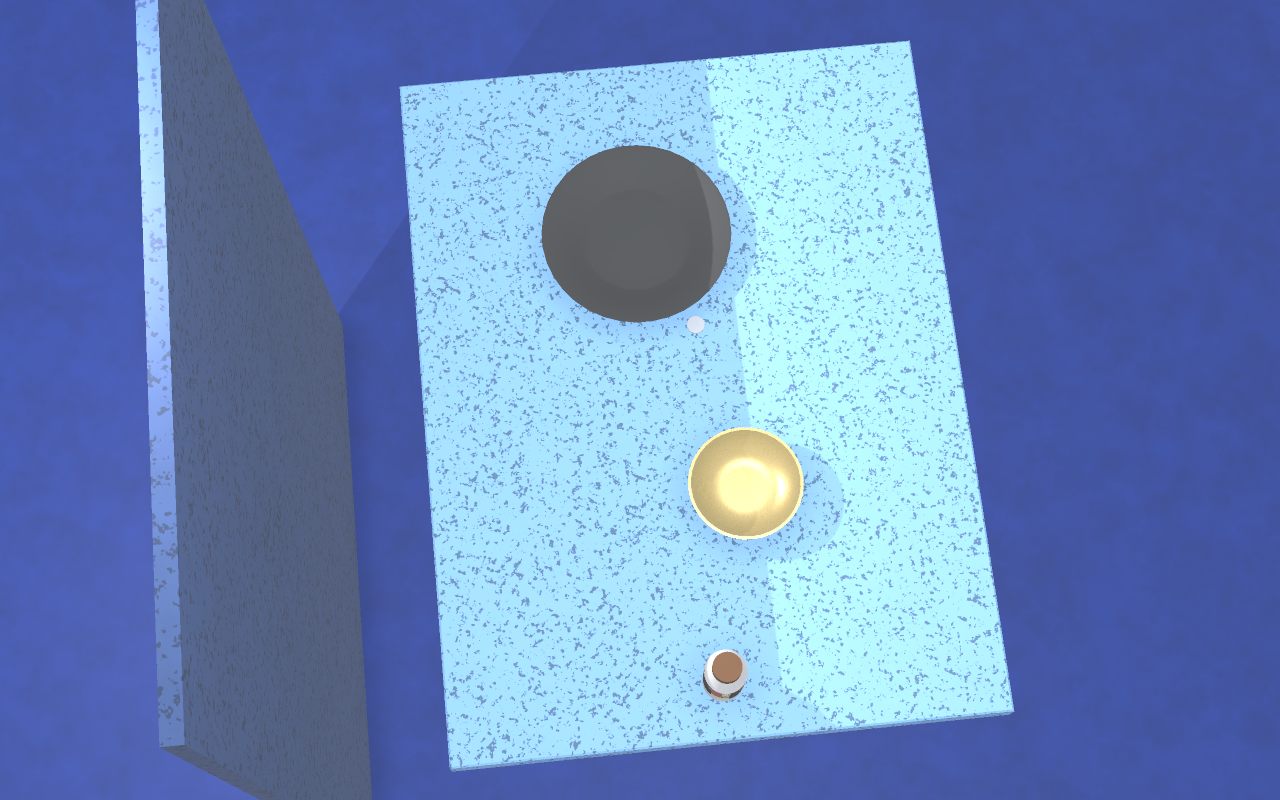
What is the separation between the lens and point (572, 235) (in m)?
2.163

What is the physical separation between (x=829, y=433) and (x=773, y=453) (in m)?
0.068

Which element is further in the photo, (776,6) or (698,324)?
(776,6)

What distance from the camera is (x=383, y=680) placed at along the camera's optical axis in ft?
9.330

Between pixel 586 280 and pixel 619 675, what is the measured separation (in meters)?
0.431

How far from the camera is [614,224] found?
2172 millimetres

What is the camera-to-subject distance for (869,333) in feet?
7.027

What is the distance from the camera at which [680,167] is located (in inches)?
85.63

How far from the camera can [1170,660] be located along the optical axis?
2.859m

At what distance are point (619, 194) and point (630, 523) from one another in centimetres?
37.2

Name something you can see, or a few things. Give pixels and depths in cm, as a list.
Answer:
- coin [695, 324]: 214.1 cm
- bowl [745, 483]: 208.9 cm

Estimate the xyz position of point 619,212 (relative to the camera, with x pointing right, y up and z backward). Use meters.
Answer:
(-0.023, 0.207, -2.176)

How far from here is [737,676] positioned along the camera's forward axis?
194.5 centimetres

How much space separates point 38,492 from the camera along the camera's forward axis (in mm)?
2920

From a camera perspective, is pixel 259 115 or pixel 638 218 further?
pixel 259 115

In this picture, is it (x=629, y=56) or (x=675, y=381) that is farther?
(x=629, y=56)

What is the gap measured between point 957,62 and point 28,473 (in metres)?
1.564

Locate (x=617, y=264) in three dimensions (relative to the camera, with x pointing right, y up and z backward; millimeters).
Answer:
(-25, 148, -2159)
